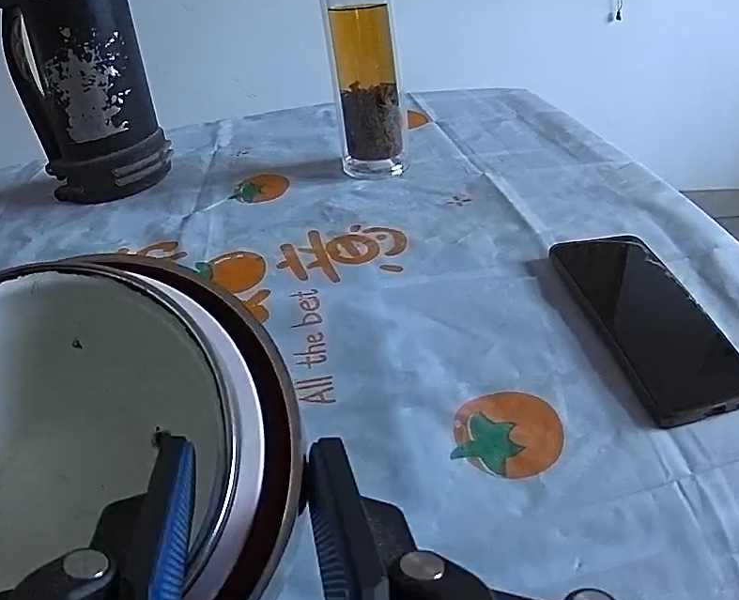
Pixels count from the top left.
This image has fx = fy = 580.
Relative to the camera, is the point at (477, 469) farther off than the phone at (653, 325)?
no
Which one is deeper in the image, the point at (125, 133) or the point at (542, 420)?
the point at (125, 133)
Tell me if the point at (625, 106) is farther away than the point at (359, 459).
yes
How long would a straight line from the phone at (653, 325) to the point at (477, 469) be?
14.4 centimeters
